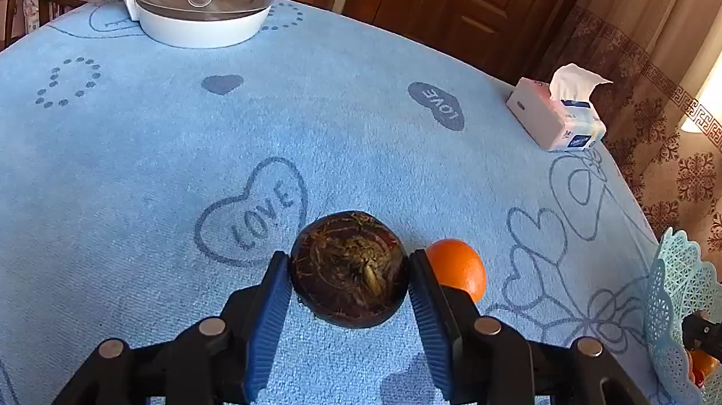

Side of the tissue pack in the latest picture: right.
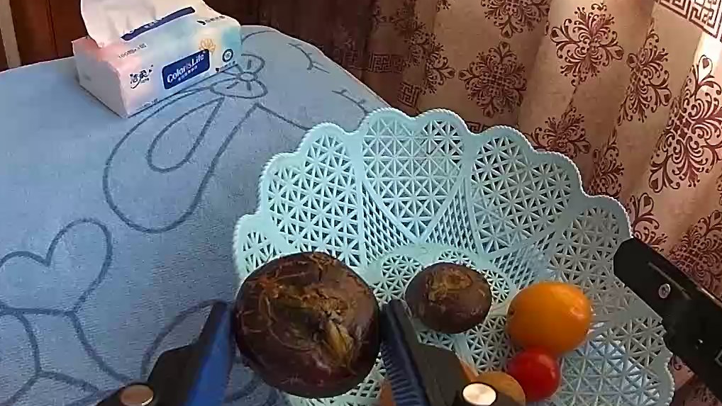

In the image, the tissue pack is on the left.
